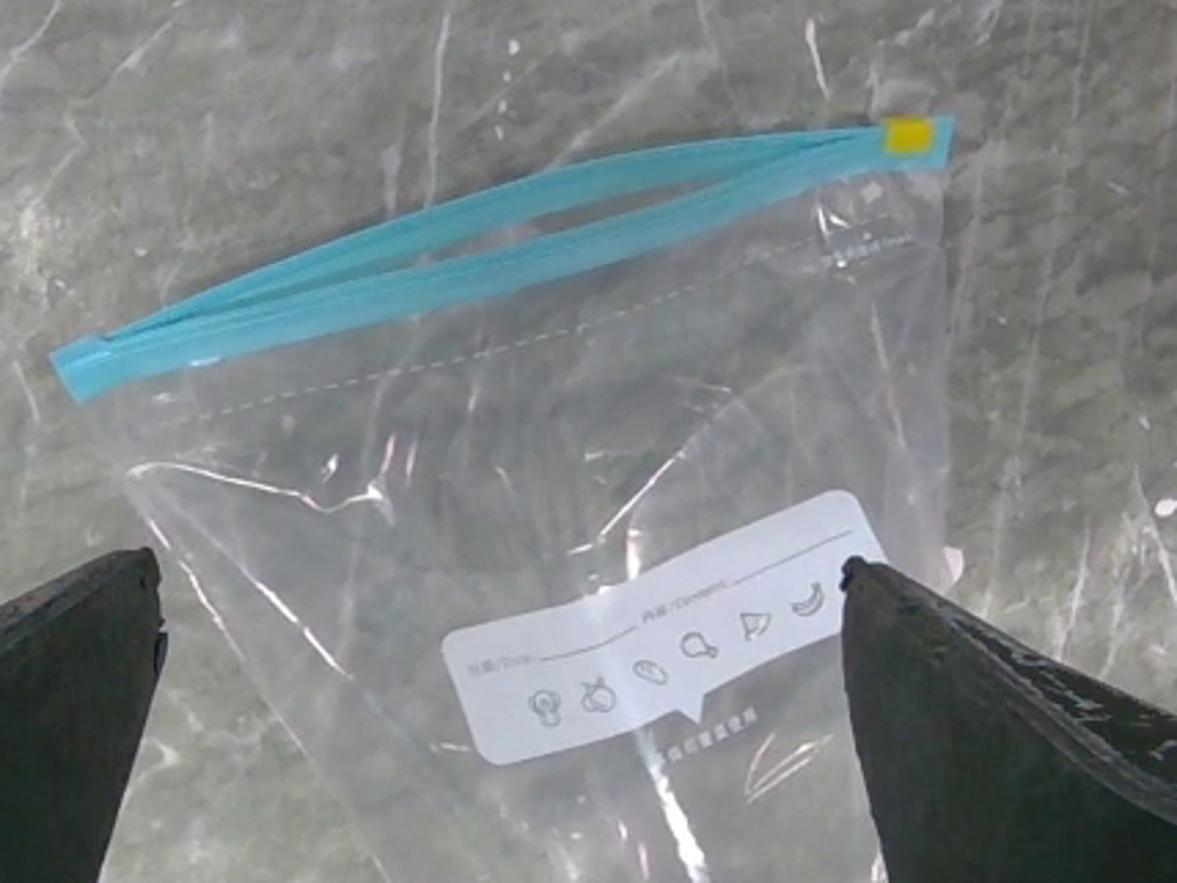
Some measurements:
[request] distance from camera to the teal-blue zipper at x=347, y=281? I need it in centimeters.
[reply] 37.5
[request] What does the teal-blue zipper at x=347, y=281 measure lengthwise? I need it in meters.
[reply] 0.298
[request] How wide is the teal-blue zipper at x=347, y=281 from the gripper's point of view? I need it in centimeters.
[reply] 3.3
